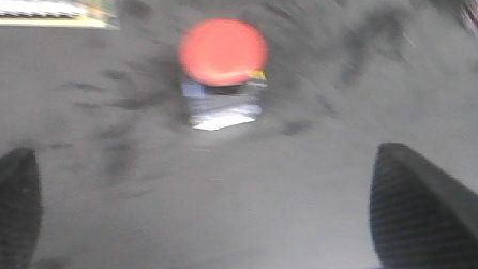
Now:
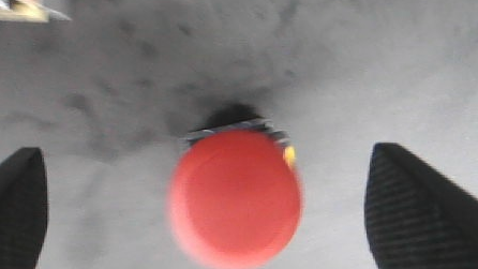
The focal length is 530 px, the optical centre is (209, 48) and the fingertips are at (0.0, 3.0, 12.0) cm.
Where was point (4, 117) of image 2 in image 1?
[69, 85]
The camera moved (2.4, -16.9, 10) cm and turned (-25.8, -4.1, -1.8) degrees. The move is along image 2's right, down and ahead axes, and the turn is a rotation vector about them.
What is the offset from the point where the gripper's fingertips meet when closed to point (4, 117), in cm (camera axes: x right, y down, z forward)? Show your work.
Match in image 1: (69, 85)
Lens distortion: small
Corrected for the turn = (69, 85) rotated by (25.8, 4.1, 1.8) degrees = (103, -167)
Shift in y = -167 - 117 = -284 px
Pixels from centre = -167 - 48 = -215 px
Depth = (focal length * move down - pixels from centre * move ahead) / shift = (530 * (-16.9) - (-215) * 10) / (-284) = (-8957 - (-2150)) / (-284) = -6807 / (-284) = 24.0 cm
Right of the camera = (x - centre x) * depth / focal length = (4 - 209) * 24.0 / 530 = -9.3 cm
Down from the camera = (y - centre y) * depth / focal length = (117 - 48) * 24.0 / 530 = 3.1 cm
Offset = (right, down, depth) - fingertips = (-9.3, 3.1, 24.0) - (0.0, 3.0, 12.0) = (-9.3, 0.1, 12.0) cm
Between the fingers? no
